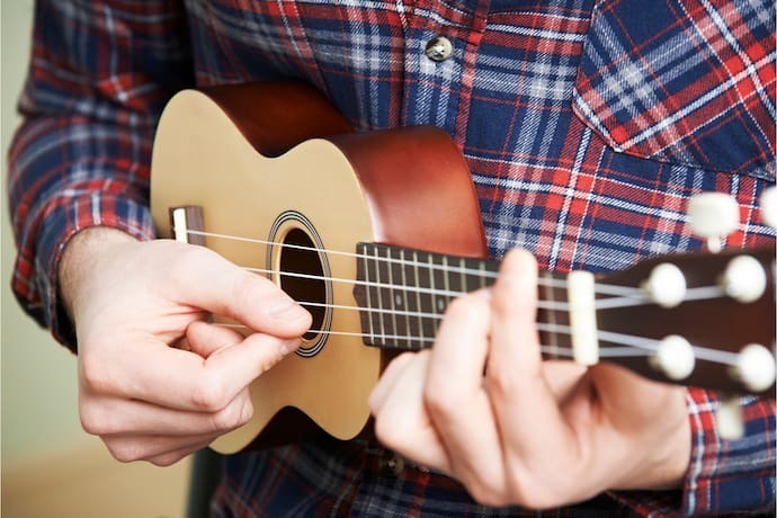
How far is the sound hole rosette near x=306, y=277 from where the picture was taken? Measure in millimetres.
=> 634 mm
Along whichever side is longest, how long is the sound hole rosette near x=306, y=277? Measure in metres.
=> 0.068 m
